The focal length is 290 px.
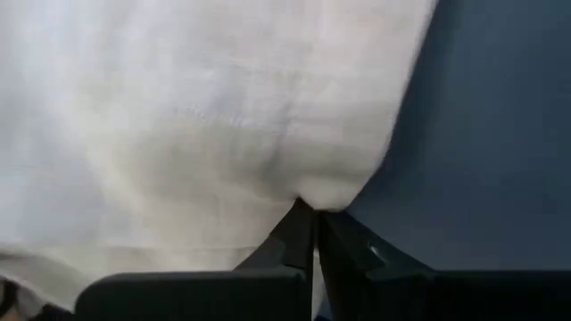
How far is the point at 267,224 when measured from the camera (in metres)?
0.120

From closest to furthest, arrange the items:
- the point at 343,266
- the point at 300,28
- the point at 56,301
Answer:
the point at 343,266 < the point at 300,28 < the point at 56,301

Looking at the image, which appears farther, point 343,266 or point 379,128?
point 379,128

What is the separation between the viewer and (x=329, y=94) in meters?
0.100

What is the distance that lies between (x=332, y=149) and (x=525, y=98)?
5.9cm

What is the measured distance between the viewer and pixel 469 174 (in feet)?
0.317

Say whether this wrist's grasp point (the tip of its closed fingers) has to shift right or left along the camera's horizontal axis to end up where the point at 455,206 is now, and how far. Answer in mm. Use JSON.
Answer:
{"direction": "right", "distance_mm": 50}

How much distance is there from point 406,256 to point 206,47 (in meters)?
0.096

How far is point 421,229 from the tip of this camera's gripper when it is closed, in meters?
0.042

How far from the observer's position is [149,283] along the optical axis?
3.5cm

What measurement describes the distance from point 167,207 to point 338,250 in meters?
0.092

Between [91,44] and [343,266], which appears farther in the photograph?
[91,44]

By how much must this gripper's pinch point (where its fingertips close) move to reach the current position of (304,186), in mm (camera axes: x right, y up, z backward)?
(-4, 10, -2)

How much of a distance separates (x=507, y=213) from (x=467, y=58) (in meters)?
0.052

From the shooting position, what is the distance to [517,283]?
0.114 ft

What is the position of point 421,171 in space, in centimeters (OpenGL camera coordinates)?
(4.8, -0.3, -10.4)

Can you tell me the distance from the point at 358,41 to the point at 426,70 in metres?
0.024

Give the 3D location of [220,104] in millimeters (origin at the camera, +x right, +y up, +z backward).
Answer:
(-26, 22, -110)

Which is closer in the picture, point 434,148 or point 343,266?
point 343,266

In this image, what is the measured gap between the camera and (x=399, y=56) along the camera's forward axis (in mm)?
93

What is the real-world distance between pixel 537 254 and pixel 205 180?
123 mm

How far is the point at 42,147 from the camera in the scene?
143 millimetres

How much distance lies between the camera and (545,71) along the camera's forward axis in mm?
78

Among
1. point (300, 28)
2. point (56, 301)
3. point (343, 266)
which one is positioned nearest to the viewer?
point (343, 266)

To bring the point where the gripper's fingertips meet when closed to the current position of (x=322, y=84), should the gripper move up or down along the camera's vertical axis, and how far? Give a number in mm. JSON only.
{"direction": "up", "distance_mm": 46}

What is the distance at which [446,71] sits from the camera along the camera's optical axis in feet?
0.296

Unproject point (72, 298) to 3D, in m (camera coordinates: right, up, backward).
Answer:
(-0.117, -0.073, -0.155)
